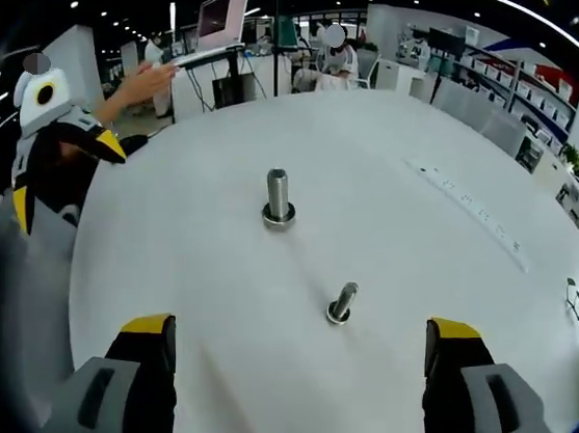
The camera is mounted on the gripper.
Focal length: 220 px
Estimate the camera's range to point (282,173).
Point (282,173) sits about 19.8 cm away.
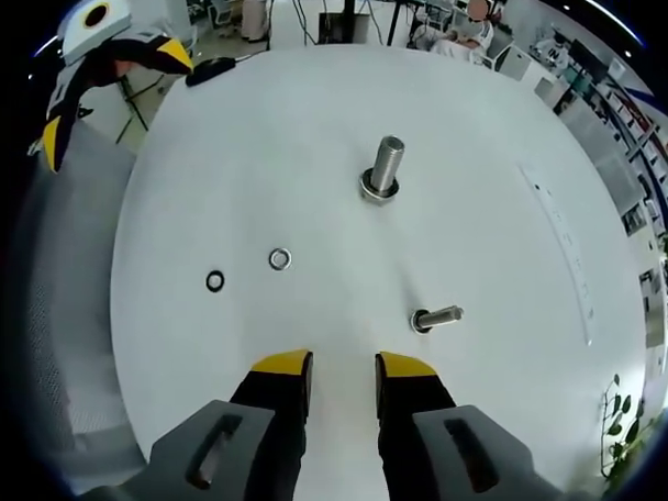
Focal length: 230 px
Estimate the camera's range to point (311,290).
Point (311,290) sits about 17.7 cm away.
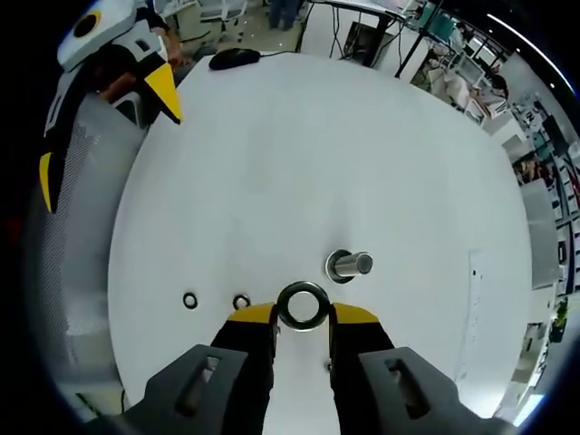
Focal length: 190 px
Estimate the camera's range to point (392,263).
Point (392,263) sits about 20.7 cm away.
